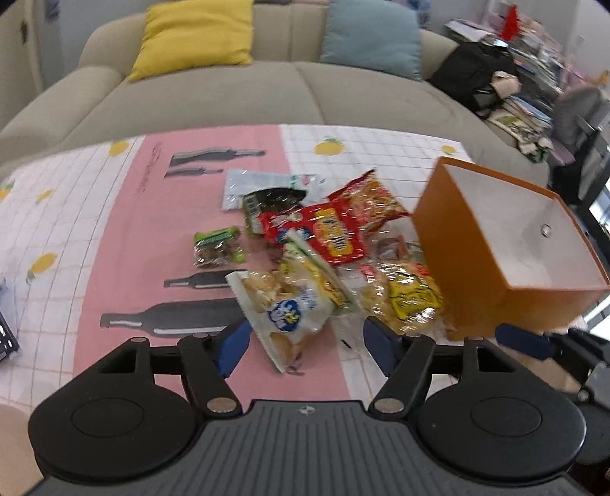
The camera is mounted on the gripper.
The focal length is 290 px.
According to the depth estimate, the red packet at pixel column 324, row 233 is 0.34 metres from the camera.
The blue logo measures 0.03 metres across.
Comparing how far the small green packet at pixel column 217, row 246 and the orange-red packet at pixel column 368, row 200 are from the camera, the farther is the orange-red packet.
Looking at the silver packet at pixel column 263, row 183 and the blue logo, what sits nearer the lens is the blue logo.
